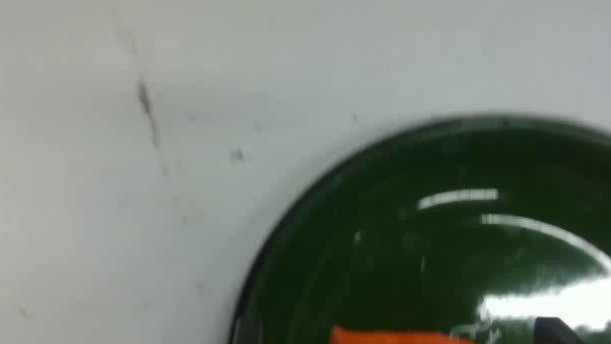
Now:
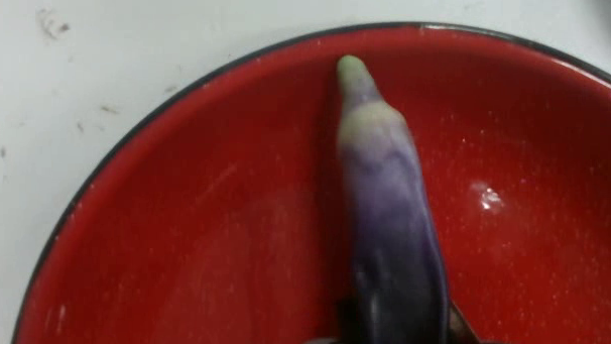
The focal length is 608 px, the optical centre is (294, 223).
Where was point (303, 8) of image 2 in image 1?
out of view
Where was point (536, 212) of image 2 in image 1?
out of view
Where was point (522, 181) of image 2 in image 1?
out of view
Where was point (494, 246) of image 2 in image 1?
out of view
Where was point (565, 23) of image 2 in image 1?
out of view
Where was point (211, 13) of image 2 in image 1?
out of view
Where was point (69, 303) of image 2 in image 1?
out of view
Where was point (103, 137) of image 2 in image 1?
out of view
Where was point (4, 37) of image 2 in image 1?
out of view
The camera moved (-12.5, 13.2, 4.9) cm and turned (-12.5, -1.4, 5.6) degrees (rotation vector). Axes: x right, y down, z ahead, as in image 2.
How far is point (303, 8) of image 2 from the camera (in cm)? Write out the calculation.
Match in image 1: out of view, so can't triangulate
Depth ~ 24.0 cm
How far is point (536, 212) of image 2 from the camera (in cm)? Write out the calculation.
Match in image 1: out of view, so can't triangulate
Depth ~ 21.1 cm
